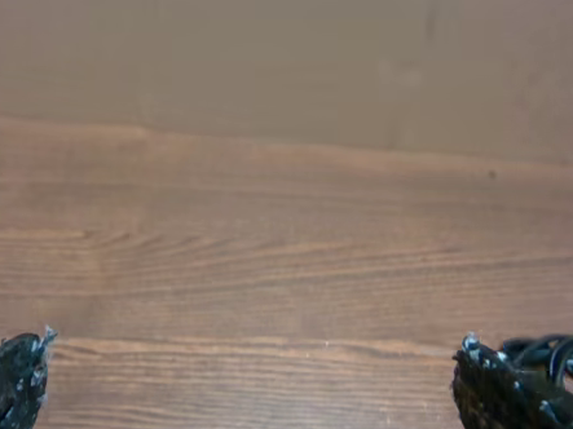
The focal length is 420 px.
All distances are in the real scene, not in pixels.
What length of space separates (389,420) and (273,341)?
3.56 inches

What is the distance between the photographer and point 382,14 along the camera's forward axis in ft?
1.839

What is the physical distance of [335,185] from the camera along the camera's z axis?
0.527 m

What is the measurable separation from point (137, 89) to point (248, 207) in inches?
9.90

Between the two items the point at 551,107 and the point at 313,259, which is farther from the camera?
the point at 551,107

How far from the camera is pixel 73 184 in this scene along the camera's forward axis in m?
0.433

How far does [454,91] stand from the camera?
0.634m

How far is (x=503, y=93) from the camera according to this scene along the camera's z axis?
650 mm

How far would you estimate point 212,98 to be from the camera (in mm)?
581

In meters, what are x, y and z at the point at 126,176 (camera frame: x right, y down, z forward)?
(-0.182, -0.043, 0.464)

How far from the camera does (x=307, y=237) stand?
1.384 feet

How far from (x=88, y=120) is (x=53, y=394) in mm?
427

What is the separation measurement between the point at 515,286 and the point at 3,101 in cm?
64.8

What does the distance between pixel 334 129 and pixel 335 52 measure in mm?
112

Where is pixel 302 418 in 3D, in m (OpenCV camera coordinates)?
(0.009, 0.125, 0.259)

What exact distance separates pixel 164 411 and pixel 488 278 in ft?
1.045

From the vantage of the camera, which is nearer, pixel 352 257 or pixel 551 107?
pixel 352 257

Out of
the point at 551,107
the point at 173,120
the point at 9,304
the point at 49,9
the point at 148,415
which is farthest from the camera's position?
the point at 551,107

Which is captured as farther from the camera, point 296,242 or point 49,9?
point 49,9

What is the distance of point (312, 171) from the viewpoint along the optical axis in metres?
0.549

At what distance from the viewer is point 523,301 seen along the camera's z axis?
393mm

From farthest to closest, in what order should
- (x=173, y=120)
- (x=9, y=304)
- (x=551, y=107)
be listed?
(x=551, y=107), (x=173, y=120), (x=9, y=304)

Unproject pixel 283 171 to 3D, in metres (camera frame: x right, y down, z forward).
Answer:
(-0.004, -0.055, 0.536)
